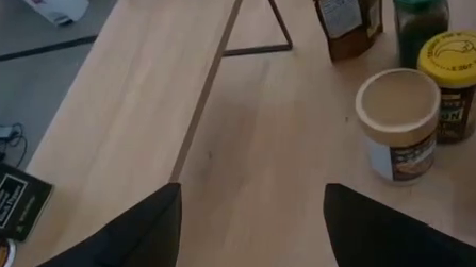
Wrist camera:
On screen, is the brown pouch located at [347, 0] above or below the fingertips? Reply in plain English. The brown pouch located at [347, 0] appears above the fingertips in the photo.
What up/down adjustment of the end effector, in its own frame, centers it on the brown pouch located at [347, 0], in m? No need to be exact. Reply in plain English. In the eye-in-hand camera, the up/down gap between the gripper's aim and the brown pouch located at [347, 0] is 0.07 meters up.
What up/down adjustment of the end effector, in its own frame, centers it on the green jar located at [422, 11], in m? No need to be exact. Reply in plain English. In the eye-in-hand camera, the up/down gap between the gripper's aim and the green jar located at [422, 11] is 0.06 meters up.
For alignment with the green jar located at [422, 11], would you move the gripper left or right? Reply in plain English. The green jar located at [422, 11] lies to the gripper's right.
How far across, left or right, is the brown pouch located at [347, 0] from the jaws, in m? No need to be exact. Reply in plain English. Seen from the wrist camera, the brown pouch located at [347, 0] is offset from the fingertips by 0.12 meters to the right.
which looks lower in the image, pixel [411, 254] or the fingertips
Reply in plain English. Pixel [411, 254] is lower in the image.
